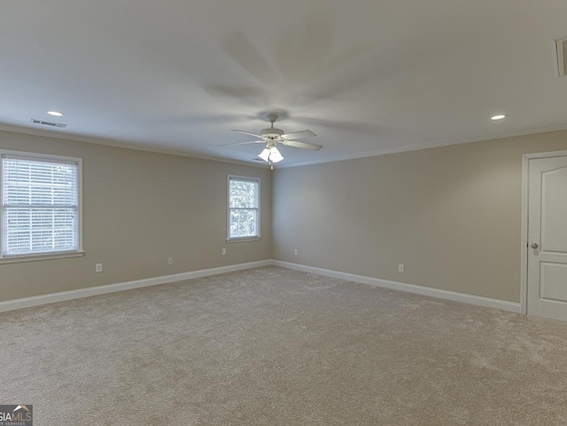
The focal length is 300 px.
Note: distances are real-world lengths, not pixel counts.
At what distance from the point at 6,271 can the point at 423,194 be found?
6.18m

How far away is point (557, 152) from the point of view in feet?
12.3

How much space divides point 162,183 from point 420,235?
15.2ft

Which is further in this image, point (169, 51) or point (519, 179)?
point (519, 179)

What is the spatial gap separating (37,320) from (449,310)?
17.4ft

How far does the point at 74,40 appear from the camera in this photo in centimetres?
197

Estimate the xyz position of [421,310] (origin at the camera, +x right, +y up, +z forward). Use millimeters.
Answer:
(1901, -1347, 4123)

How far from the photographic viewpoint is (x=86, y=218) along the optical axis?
471 centimetres

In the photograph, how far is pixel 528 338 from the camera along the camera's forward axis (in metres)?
3.22

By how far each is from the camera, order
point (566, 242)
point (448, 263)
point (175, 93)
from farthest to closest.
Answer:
1. point (448, 263)
2. point (566, 242)
3. point (175, 93)

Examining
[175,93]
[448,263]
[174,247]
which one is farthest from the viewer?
[174,247]

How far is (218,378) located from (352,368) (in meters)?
1.14

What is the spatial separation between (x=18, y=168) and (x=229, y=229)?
142 inches

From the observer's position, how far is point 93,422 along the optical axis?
1963mm

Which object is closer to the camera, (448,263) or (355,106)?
(355,106)

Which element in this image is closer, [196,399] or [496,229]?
[196,399]

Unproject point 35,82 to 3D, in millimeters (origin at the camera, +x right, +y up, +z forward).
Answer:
(-2141, 1128, 2634)

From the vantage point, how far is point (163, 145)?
5185 millimetres

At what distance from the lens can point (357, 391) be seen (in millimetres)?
2294

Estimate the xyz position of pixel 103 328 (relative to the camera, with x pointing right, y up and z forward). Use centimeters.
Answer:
(-207, -133, 349)

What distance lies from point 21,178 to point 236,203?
366 cm

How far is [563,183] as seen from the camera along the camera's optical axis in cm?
374

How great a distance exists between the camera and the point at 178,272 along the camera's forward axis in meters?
5.83
